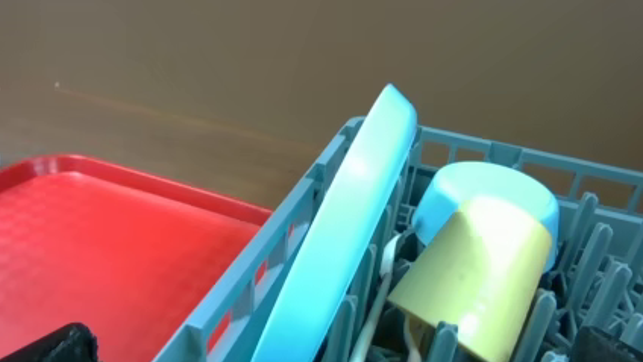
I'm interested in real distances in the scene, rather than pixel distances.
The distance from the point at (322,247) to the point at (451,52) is 0.433 m.
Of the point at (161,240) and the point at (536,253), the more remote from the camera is the point at (161,240).
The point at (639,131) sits 0.536 m from the camera.
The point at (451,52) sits 0.563 m from the camera.
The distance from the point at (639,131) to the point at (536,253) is 0.365 m.
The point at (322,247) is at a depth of 0.197 m.
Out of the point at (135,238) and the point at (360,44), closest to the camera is the point at (135,238).
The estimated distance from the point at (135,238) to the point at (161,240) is 0.021 m.
